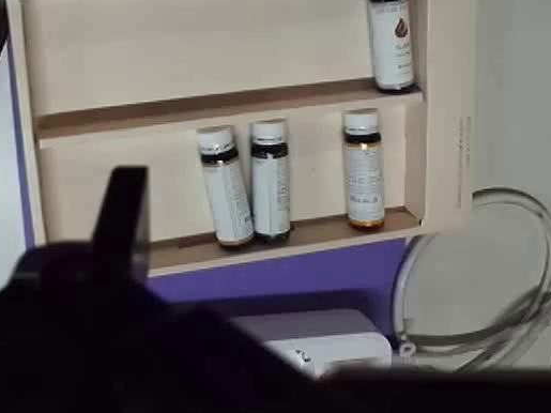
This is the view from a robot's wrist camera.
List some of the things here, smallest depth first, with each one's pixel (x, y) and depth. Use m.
- small glass bottle: [225, 184]; 0.483 m
- small glass bottle: [269, 148]; 0.485 m
- small glass bottle: [362, 135]; 0.503 m

